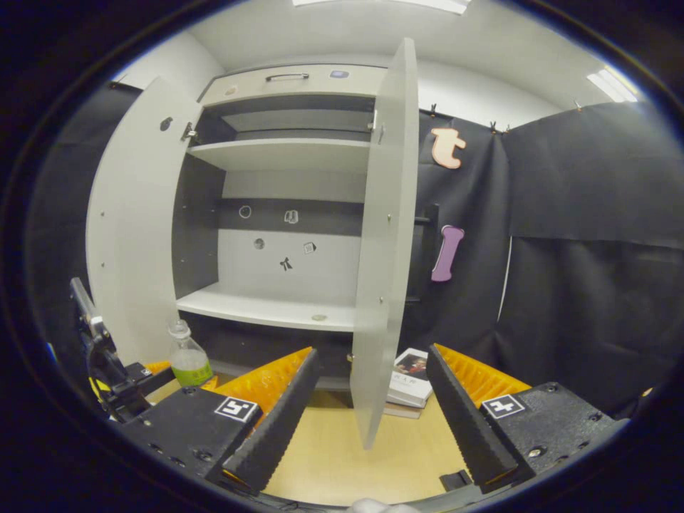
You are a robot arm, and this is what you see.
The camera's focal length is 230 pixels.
The spot at (490,110) appears at a camera distance of 85.8 cm.
Of the spot at (390,119) and the spot at (539,167), nearest the camera position is the spot at (390,119).
Ranking the spot at (417,372) and the spot at (219,311) by depth, the farther comes out as the spot at (417,372).
The camera is separated from the spot at (260,163) by 58.2 cm.
The photo places the spot at (340,229) at a depth of 65.2 cm.
